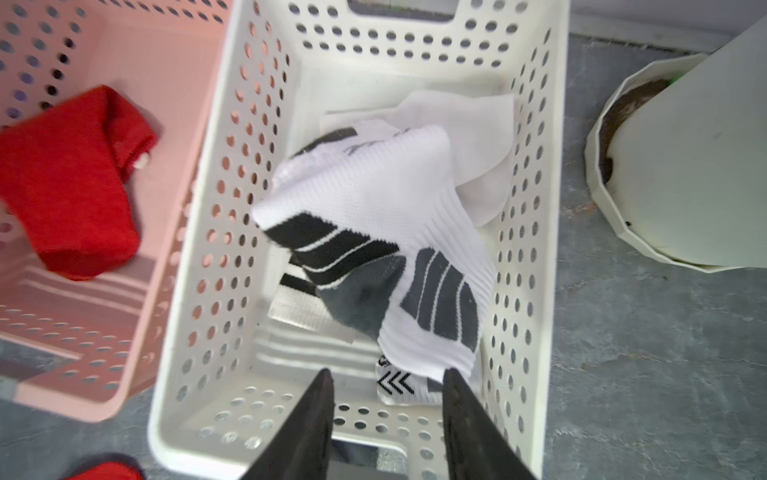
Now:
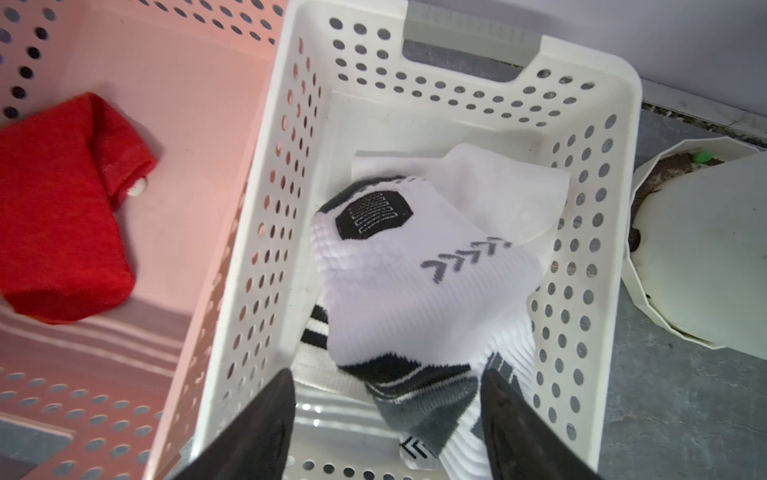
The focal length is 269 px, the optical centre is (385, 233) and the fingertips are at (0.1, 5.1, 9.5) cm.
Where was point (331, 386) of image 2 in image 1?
[307, 323]
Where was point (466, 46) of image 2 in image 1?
out of view
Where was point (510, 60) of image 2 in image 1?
out of view
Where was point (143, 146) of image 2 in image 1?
[146, 125]
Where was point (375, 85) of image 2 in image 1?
[337, 48]
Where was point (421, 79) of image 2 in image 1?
[373, 33]
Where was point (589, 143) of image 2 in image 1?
[534, 64]
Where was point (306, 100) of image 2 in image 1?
[271, 62]
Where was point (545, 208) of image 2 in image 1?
[498, 133]
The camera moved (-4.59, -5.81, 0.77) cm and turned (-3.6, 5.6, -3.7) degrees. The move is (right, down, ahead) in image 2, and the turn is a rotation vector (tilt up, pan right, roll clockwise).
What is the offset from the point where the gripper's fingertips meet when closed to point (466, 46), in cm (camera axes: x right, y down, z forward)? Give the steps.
Match in image 1: out of view, so can't triangulate
Estimated depth ≈ 16.0 cm
Right of the camera ≈ 4.8 cm
Down from the camera ≈ -10.4 cm
From the fingertips = (right, down, depth) - fingertips = (4.8, -10.4, 16.0) - (0.1, 5.1, 9.5) = (4.7, -15.5, 6.5) cm
Between the fingers? no
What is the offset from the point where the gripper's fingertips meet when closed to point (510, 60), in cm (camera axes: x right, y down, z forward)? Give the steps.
Match in image 1: out of view, so can't triangulate
Estimated depth ≈ 16.5 cm
Right of the camera ≈ 7.7 cm
Down from the camera ≈ -9.9 cm
From the fingertips = (right, down, depth) - fingertips = (7.7, -9.9, 16.5) - (0.1, 5.1, 9.5) = (7.6, -15.0, 7.0) cm
Between the fingers? no
